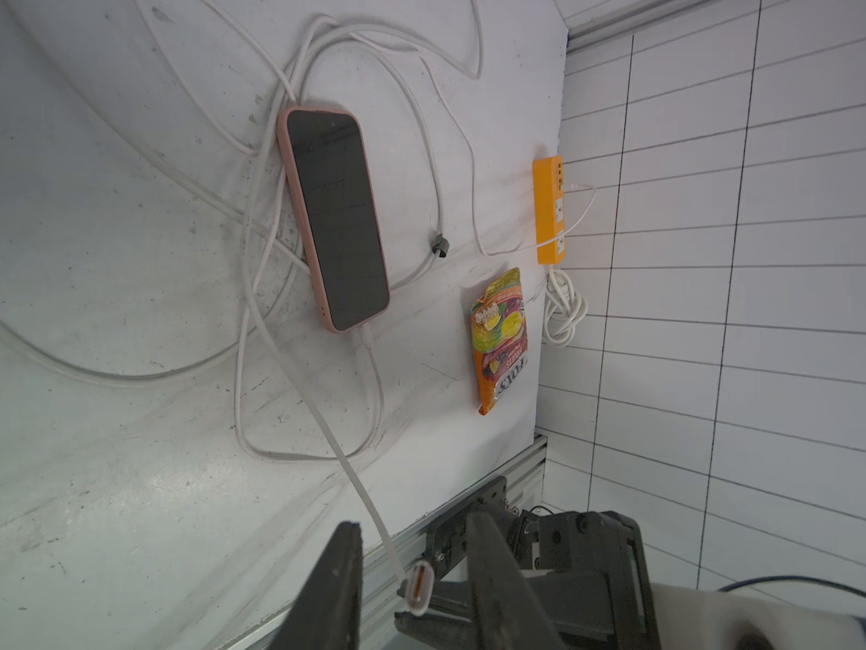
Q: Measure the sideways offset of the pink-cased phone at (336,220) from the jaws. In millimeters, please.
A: left 45 mm
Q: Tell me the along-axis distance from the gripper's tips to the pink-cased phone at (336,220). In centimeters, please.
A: about 21.4 cm
